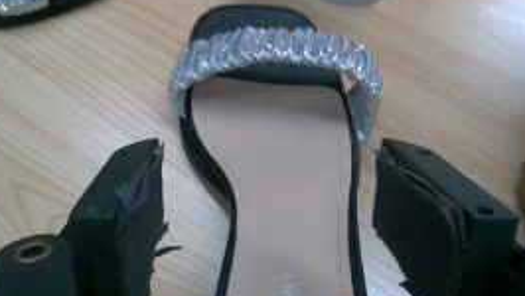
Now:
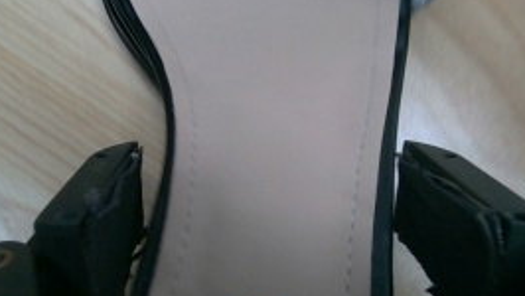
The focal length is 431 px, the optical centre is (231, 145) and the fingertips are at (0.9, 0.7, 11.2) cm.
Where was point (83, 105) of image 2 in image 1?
[172, 209]
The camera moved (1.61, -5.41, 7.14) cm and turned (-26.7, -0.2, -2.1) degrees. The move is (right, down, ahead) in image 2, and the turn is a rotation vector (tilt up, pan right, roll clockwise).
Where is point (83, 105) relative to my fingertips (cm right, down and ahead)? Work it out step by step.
In image 1: (172, 209)
Lens distortion: small
Corrected for the turn = (172, 209) rotated by (26.7, 0.2, 2.1) degrees = (173, 1)
Disparity in y = 1 - 105 = -104 px
Pixels from centre = 1 - 145 = -144 px
Depth = (focal length × move down - pixels from centre × move ahead) / disparity = (431 × (-5.41) - (-144) × 7.14) / (-104) = (-2331.71 - (-1028.16)) / (-104) = -1303.55 / (-104) = 12.5 cm
Right of the camera = (x - centre x) × depth / focal length = (83 - 231) × 12.5 / 431 = -4.3 cm
Down from the camera = (y - centre y) × depth / focal length = (105 - 145) × 12.5 / 431 = -1.2 cm
Offset = (right, down, depth) - fingertips = (-4.3, -1.2, 12.5) - (0.9, 0.7, 11.2) = (-5.2, -1.9, 1.3) cm
Between the fingers? no
